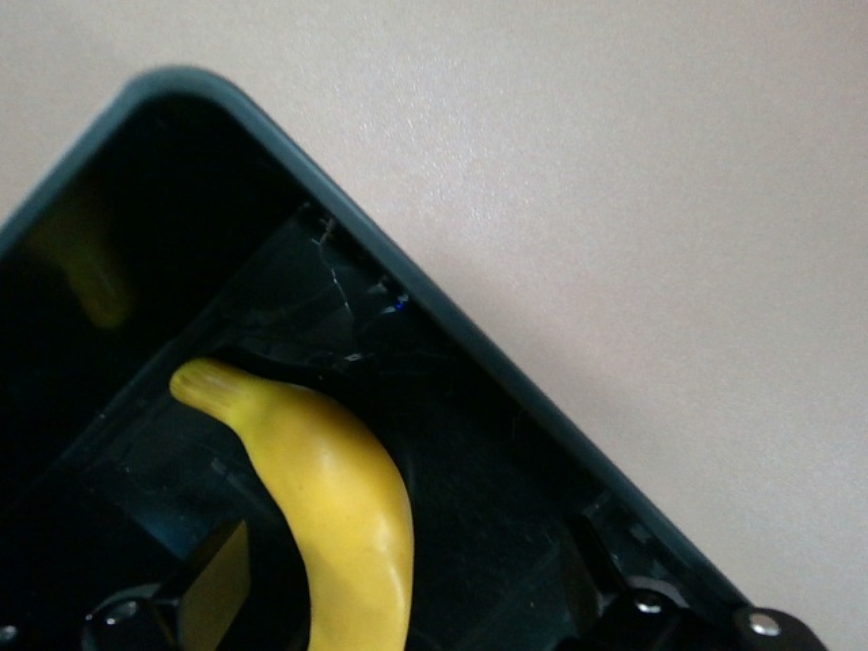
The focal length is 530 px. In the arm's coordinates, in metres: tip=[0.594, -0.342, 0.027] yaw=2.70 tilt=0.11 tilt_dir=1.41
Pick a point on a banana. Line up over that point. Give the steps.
Banana: at (326, 509)
Spot straight below the gripper: (406, 512)
Offset right in the picture ≈ -0.024 m
Offset up in the picture ≈ 0.007 m
Picture right, in the arm's axes = (cos(yaw), sin(yaw)) = (cos(2.70), sin(2.70)) = (-0.904, 0.427)
Picture up, in the arm's axes = (-sin(yaw), cos(yaw)) = (-0.427, -0.904)
Move = offset right · picture right + offset up · picture up = -0.024 · (-0.904, 0.427) + 0.007 · (-0.427, -0.904) = (0.019, -0.017) m
New position = tip + move = (0.594, -0.342) + (0.019, -0.017) = (0.613, -0.359) m
Length of the move = √(0.019² + (-0.017)²) = 0.025 m
Lined up already (within 0.02 m)? 0.025 ≥ 0.02, so no
